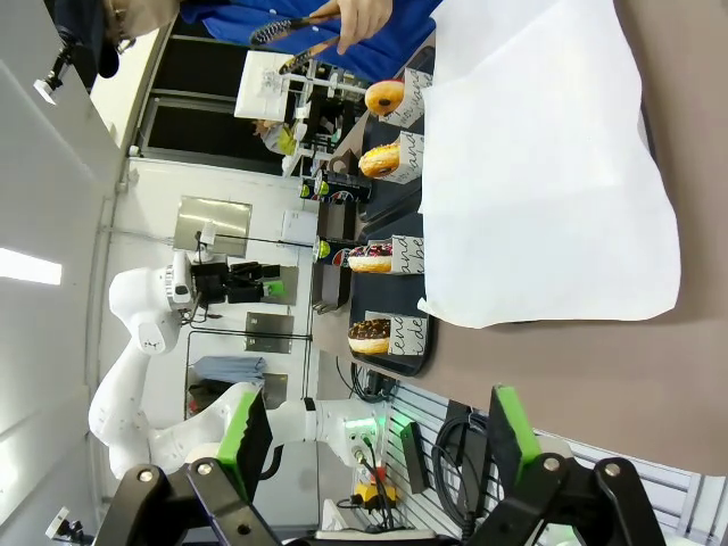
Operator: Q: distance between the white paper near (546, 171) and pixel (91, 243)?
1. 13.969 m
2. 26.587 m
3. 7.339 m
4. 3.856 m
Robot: 4
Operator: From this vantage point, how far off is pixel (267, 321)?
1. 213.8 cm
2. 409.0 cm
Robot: 2
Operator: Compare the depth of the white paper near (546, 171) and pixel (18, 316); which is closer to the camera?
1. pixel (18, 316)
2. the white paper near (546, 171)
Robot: 2
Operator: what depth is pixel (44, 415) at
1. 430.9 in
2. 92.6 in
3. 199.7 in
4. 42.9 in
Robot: 2
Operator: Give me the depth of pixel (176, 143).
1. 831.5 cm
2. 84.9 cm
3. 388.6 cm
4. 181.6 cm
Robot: 3
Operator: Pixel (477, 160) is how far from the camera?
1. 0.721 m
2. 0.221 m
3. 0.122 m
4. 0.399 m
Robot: 4
